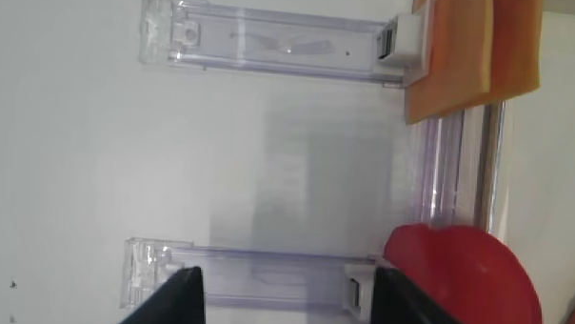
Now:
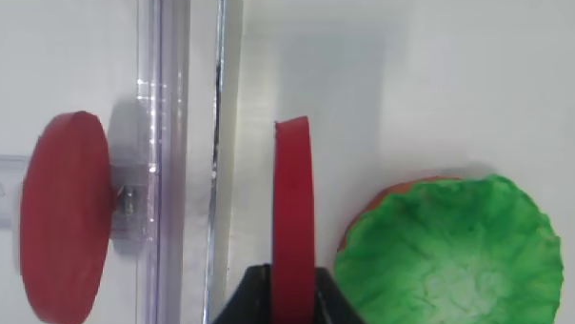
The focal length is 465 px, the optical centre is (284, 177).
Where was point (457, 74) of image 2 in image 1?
out of view
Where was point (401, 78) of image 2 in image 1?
out of view
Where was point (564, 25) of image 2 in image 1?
out of view
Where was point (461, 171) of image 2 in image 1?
out of view
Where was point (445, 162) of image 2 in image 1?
out of view
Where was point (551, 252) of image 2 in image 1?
out of view
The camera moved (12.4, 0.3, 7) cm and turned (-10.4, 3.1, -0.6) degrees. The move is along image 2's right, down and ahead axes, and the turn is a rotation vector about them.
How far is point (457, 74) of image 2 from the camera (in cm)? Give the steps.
In image 1: out of view, so can't triangulate
Estimated depth ≈ 22.4 cm
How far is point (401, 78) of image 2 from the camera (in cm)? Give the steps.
In image 1: out of view, so can't triangulate
Estimated depth ≈ 22.2 cm
